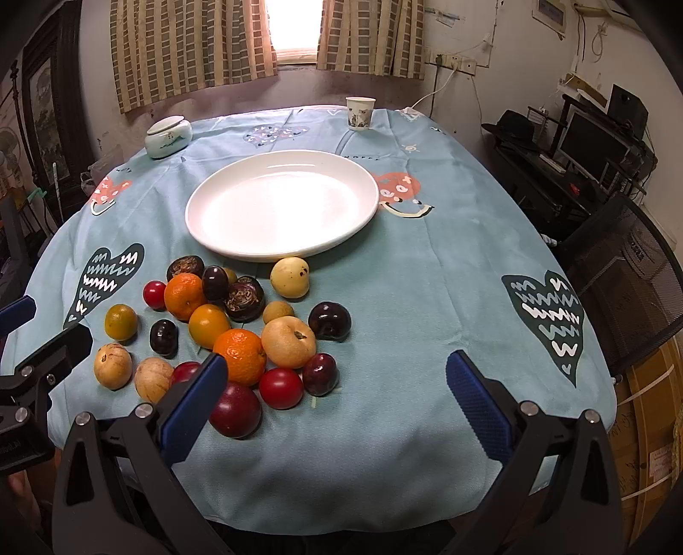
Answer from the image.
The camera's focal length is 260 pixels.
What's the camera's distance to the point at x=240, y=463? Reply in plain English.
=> Looking through the camera, the point at x=240, y=463 is about 146mm away.
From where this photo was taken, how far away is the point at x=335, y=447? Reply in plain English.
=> From the lens, the point at x=335, y=447 is about 161mm away.
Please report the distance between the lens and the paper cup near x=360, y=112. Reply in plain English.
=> The camera sees the paper cup near x=360, y=112 at a depth of 536mm.
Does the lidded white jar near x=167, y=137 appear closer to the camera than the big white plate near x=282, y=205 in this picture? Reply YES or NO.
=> NO.
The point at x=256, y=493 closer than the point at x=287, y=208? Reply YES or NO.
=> YES.
